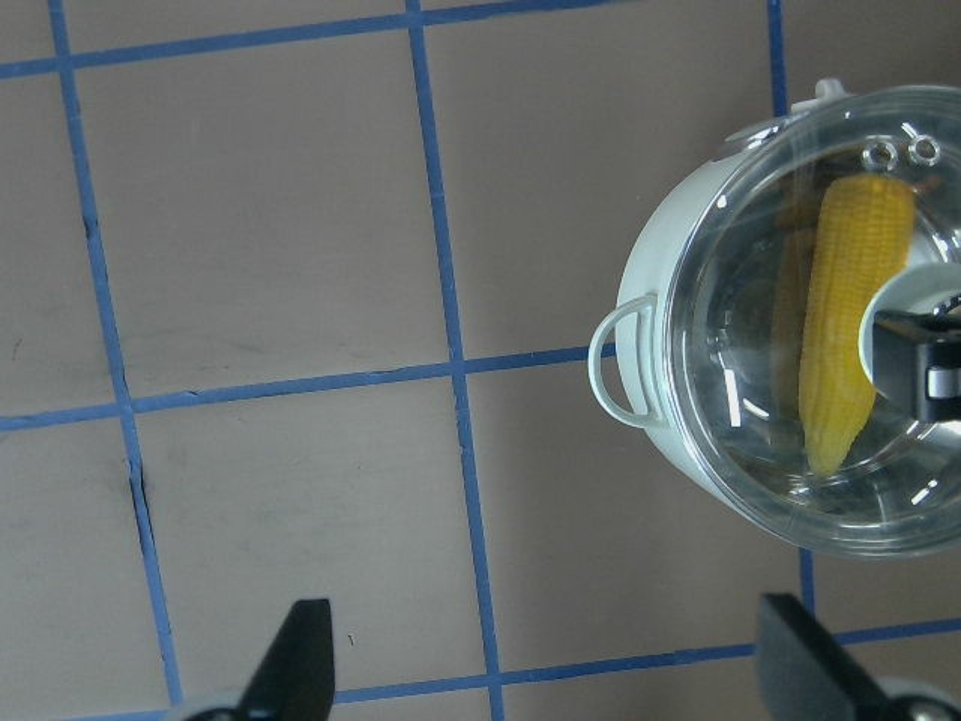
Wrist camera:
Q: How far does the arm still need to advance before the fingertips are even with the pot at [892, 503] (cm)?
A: 23.1 cm.
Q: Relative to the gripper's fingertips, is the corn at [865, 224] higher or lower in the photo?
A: Higher.
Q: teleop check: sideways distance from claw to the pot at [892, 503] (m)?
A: 0.221 m right.
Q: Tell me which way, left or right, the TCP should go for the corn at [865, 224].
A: Right.
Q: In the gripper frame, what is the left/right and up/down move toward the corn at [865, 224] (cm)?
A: 20.3 cm right; 11.1 cm up.
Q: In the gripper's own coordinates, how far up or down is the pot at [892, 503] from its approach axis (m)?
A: 0.048 m down.
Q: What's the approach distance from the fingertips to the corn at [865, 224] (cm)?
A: 24.4 cm.
